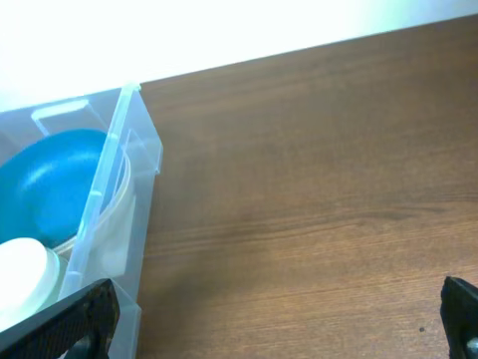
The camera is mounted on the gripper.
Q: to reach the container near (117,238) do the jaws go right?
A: No.
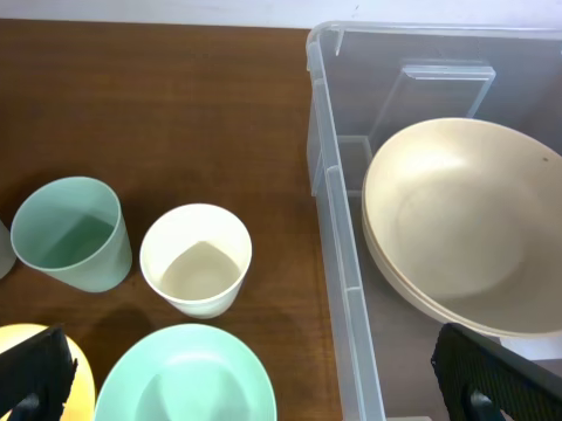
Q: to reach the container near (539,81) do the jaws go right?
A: Yes.
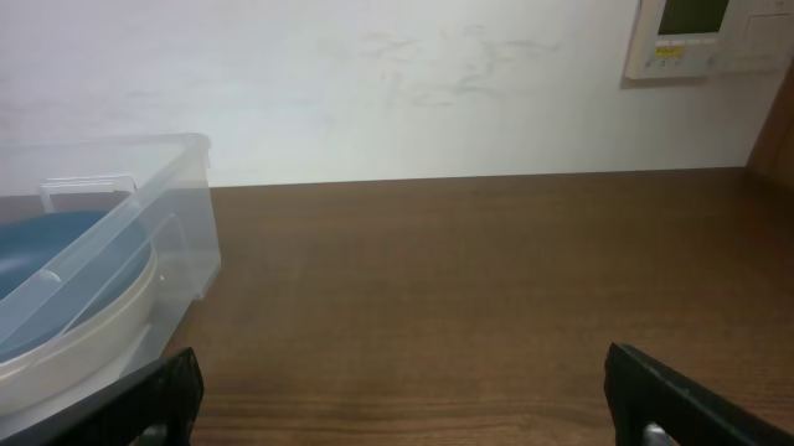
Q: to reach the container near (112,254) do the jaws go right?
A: No.
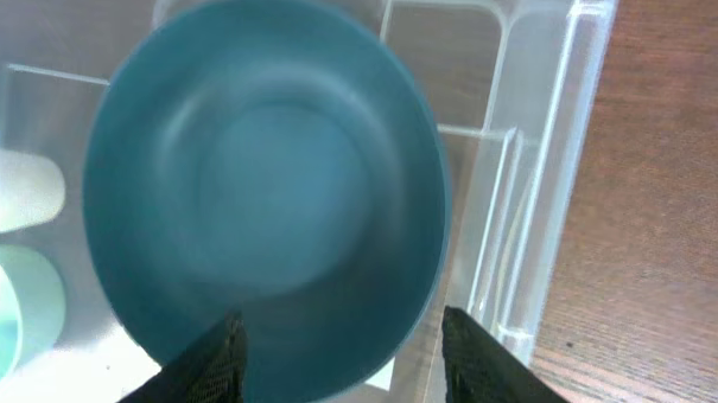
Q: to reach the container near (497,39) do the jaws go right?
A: Yes.
